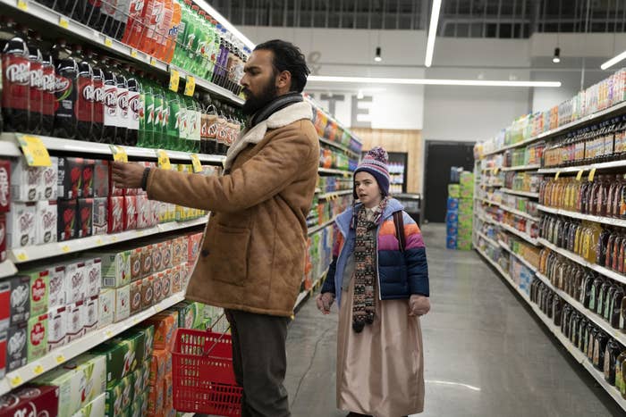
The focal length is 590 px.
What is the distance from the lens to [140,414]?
2865mm

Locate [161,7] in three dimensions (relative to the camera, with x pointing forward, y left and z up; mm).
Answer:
(2770, 712, 945)

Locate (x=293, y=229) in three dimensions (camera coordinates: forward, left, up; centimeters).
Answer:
(224, 7, -8)

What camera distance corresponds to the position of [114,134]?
97.6 inches

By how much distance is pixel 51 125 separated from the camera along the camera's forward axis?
2061mm

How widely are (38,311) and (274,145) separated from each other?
1.00m

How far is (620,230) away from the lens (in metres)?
4.63

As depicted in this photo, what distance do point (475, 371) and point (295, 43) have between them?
13730mm

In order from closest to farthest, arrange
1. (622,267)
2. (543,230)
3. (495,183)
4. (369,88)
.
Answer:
(622,267), (543,230), (495,183), (369,88)

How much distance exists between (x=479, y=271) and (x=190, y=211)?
789 centimetres

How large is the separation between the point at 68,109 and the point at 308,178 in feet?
3.01

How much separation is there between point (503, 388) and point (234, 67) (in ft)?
9.90

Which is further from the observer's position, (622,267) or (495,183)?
(495,183)

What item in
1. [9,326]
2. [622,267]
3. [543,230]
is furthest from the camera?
[543,230]

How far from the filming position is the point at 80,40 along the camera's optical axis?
2.45m

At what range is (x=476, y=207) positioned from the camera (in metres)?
13.8

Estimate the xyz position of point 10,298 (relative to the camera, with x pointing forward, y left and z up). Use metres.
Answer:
(1.88, 0.96, -0.29)

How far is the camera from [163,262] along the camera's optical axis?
10.1ft

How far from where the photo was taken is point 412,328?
11.4 ft

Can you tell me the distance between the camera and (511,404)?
13.3ft

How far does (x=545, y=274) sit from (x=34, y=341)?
564 cm

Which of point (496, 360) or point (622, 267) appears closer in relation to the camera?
point (622, 267)

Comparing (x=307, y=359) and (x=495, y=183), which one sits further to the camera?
(x=495, y=183)
